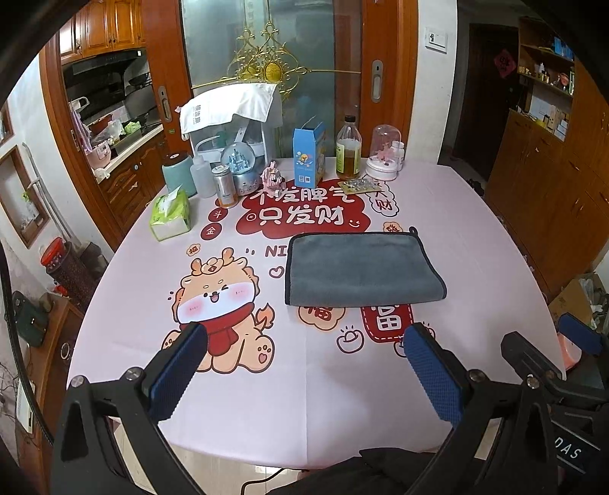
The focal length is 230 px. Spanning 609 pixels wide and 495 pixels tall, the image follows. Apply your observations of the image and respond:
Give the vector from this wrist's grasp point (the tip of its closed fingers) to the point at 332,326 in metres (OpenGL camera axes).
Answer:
(0.049, -0.079, -0.244)

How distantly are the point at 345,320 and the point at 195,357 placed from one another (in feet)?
1.040

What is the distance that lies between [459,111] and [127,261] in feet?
12.343

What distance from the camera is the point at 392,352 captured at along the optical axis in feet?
1.102

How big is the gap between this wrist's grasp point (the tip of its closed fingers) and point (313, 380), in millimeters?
237

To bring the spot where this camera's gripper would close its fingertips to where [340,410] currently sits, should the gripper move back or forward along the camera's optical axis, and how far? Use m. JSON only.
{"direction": "forward", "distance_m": 0.152}

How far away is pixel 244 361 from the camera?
0.339 meters

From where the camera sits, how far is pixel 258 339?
36.5cm

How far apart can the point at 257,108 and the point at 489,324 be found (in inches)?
30.16

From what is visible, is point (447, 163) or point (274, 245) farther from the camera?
point (447, 163)

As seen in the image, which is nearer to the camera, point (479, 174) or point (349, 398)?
point (349, 398)

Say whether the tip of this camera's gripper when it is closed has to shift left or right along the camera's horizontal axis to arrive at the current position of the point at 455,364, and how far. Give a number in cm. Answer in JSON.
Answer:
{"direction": "right", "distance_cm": 6.0}

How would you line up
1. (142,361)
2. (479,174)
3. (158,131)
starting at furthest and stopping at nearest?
(479,174), (158,131), (142,361)

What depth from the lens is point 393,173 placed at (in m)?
0.674

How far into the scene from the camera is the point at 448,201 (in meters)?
0.613

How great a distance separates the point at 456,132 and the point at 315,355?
363.4cm

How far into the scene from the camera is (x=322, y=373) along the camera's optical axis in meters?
0.323

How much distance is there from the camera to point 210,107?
1.776 feet

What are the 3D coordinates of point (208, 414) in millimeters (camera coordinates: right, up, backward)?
(-143, -236, -277)

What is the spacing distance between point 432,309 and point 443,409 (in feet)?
1.217

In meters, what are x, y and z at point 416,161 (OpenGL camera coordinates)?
(0.453, 0.387, -0.801)

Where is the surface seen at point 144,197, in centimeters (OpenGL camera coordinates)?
(-122.7, 46.8, -147.0)

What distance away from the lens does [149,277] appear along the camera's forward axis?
0.459 meters

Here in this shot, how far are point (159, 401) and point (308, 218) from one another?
1.746ft

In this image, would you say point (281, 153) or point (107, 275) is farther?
point (281, 153)

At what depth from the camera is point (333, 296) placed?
389mm

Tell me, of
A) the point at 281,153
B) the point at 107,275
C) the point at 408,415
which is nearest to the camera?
the point at 408,415
